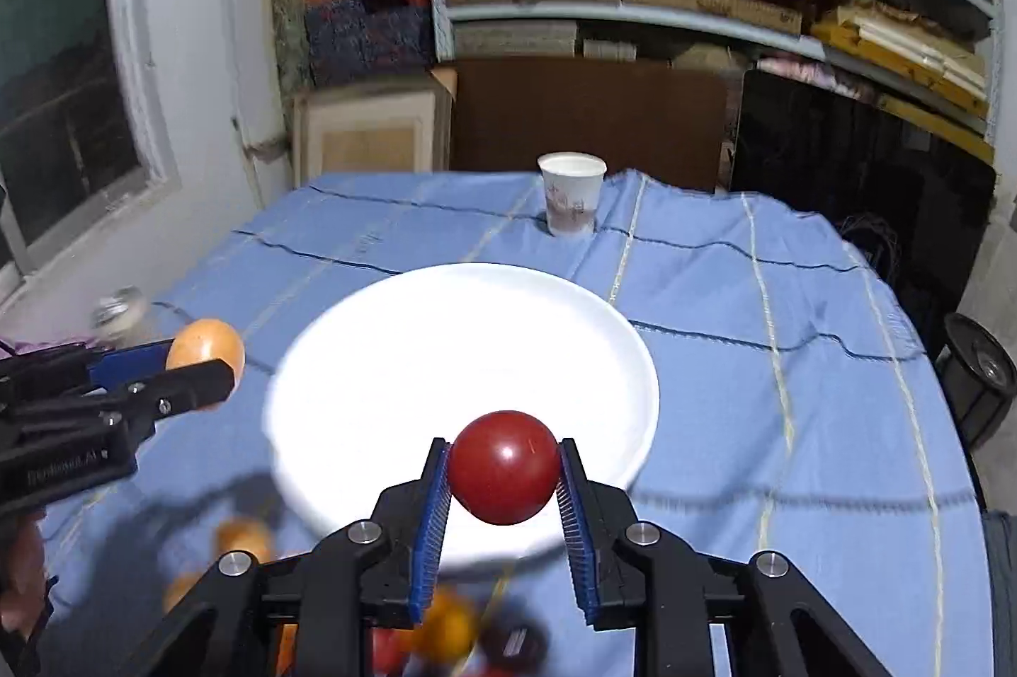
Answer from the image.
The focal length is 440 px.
Q1. teleop here, will the red tomato at column 503, row 464 fit between the pads at 70 millimetres open? Answer yes or no.
A1. Yes

Q2. how far is it the light blue cloth at column 799, row 390 to the white plate at column 429, row 349
A2. About 293 millimetres

Q3. What's the camera depth reading for the paper cup at column 574, row 177?
A3. About 427 millimetres

Q4. Between the red tomato at column 503, row 464 and the paper cup at column 574, row 177, how far is it?
A4. About 387 millimetres

